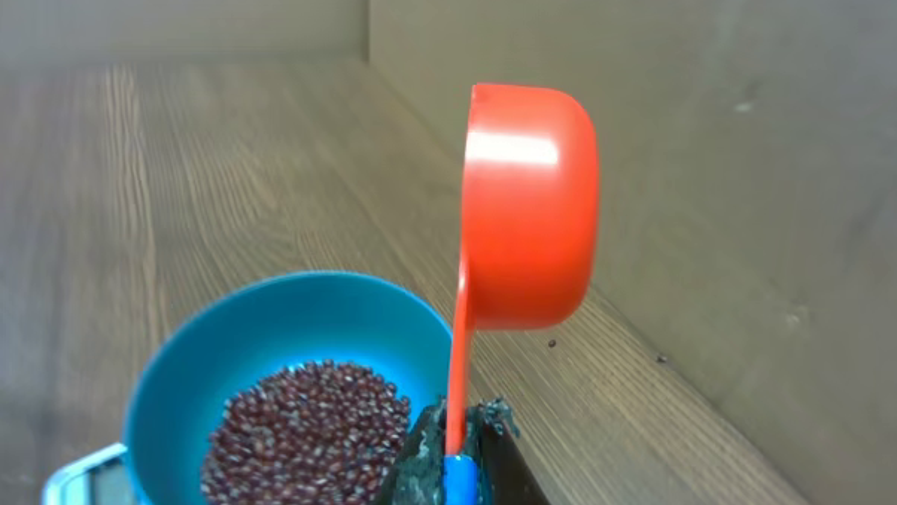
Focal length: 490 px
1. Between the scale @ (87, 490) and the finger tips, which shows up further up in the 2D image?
In the 2D image, the finger tips appear further up.
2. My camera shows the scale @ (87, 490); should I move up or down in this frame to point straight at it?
Down, in its own frame.
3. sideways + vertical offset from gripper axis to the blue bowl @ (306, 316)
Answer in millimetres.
Shift 113 millimeters left and 100 millimeters down.
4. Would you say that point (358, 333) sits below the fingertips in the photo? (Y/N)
N.
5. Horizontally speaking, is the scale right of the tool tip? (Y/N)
N
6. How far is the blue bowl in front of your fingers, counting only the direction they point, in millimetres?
It's 204 millimeters.
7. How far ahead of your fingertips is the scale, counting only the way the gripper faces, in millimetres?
The scale is 123 millimeters ahead.
